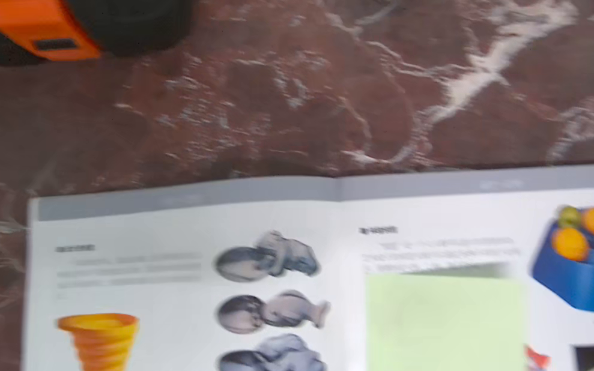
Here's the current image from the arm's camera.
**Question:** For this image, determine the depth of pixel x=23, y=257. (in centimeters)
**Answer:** Approximately 23 centimeters.

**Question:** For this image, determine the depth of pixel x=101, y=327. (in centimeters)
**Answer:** Approximately 22 centimeters.

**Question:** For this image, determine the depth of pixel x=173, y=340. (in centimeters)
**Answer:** Approximately 22 centimeters.

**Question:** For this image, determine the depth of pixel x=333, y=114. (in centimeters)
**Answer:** Approximately 24 centimeters.

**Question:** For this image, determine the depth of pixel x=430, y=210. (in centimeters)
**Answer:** Approximately 24 centimeters.

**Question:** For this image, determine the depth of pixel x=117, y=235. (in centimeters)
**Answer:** Approximately 23 centimeters.

